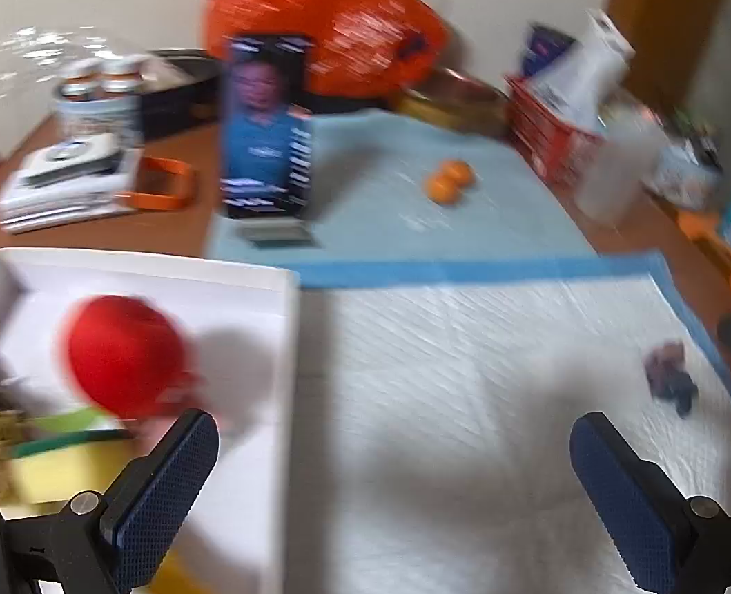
Say the depth of the red basket at (549, 130). (Unit: millimeters) 484 mm
What's the z-distance of the orange plastic bag at (322, 20) from the camera in millimeters? 437 mm
What's the distance to the red ball at (123, 352) from the camera position in millimeters? 154 mm
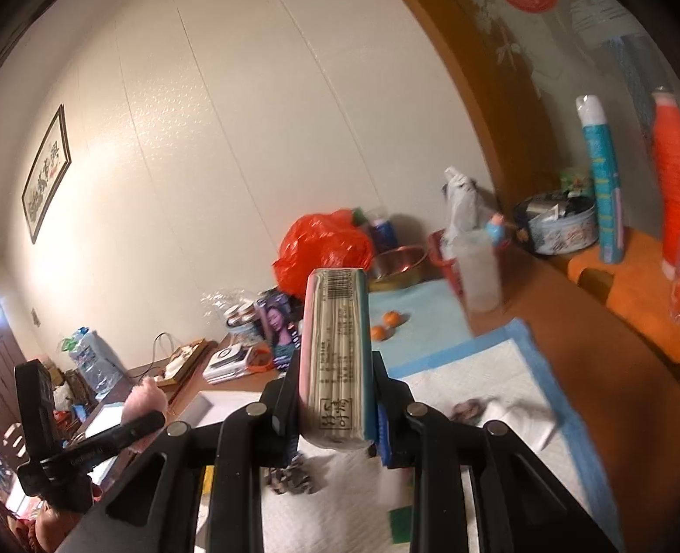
Say the depth of the tissue pack at (336, 350). (Unit: millimeters) 102 mm
What's the z-distance of the surface at (371, 233) from the camera in millimeters? 786 mm
What's the distance to the patterned cloth at (291, 476) from the camera position in millimeters? 268 mm
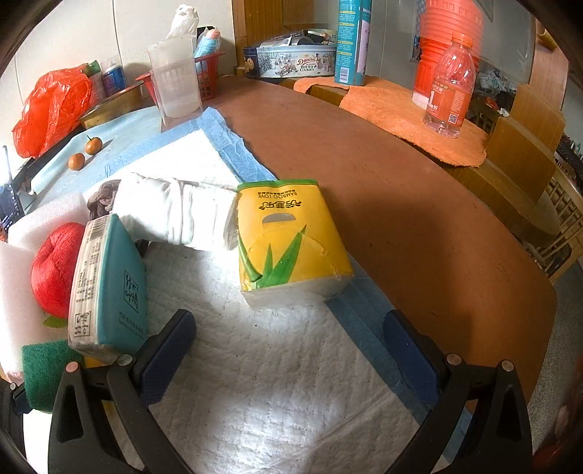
Say the depth of the cookie tin at (292, 62). (Unit: millimeters) 385 mm
What's the z-distance of the rolled white cloth at (175, 215) from the camera in millimeters? 114 mm
What's the distance to the orange bottle at (450, 88) from the camera position in millimeters? 184 mm
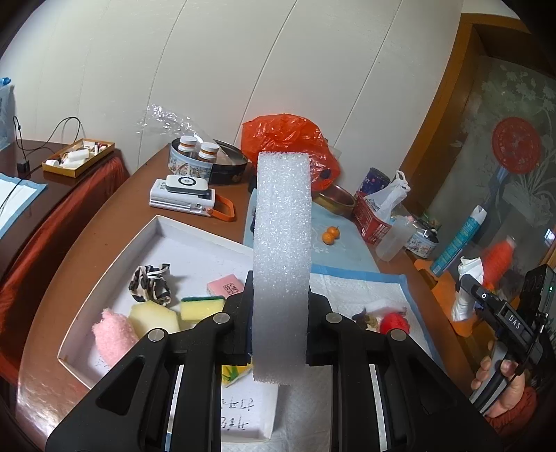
Say the depth of the pale yellow sponge at (155, 318). (Unit: millimeters) 215 mm
What's the z-distance of the green-topped yellow sponge at (202, 308) from the camera in millimeters? 237 mm
What's the distance to the white tray at (115, 264) from the camera position in millimeters? 239 mm
